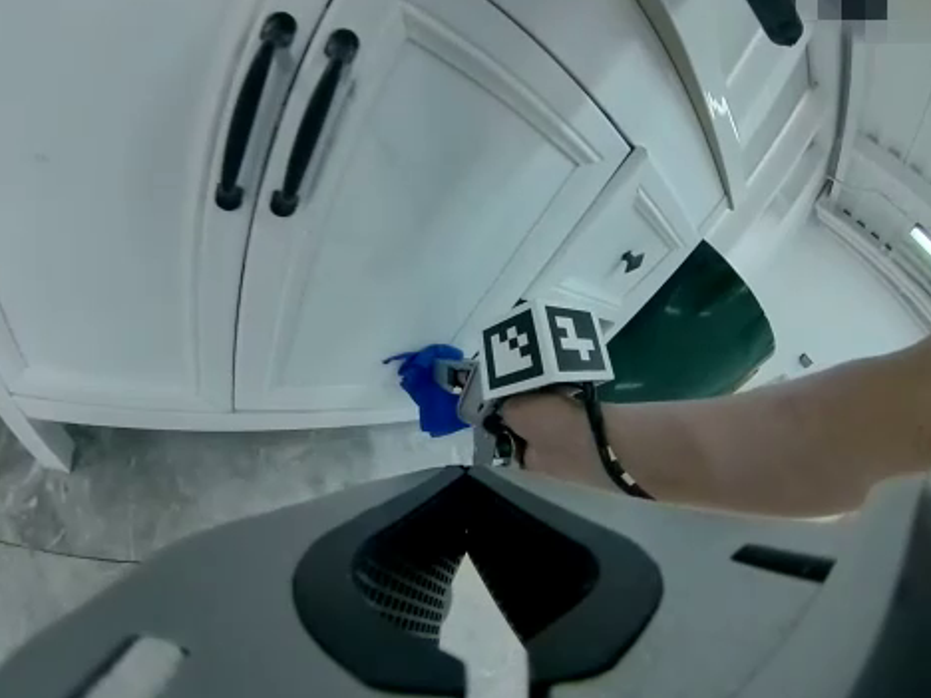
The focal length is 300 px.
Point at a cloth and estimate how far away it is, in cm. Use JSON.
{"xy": [426, 390], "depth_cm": 35.7}
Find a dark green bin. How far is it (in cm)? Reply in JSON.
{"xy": [701, 319], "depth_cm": 74.1}
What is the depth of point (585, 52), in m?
0.183
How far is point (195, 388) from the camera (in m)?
0.252
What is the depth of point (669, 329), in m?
0.808
